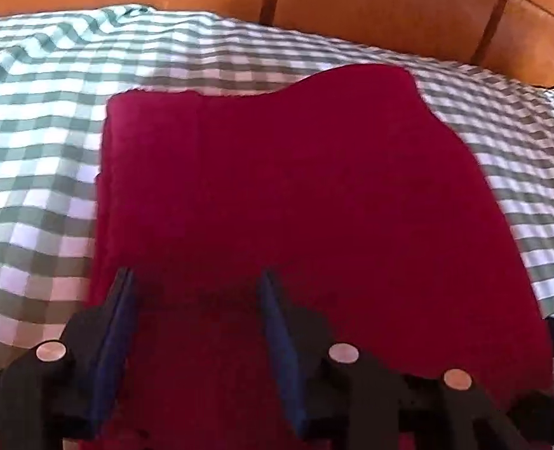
> Is the dark red garment at x=290, y=217 further back in the scene than the spot at pixel x=226, y=62?
Nope
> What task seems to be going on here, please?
Folding or handling a piece of fabric.
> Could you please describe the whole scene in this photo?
A dark red piece of fabric, seemingly folded, lies on a green and white checkered cloth. Dark gripper parts with a few pale round spots reach in from the bottom of the view. Along the top there is a brown surface with dark vertical lines.
> Which is the more distant of the spot at pixel x=255, y=385 and the spot at pixel x=466, y=302?
The spot at pixel x=466, y=302
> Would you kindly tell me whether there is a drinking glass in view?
No, there isn't.
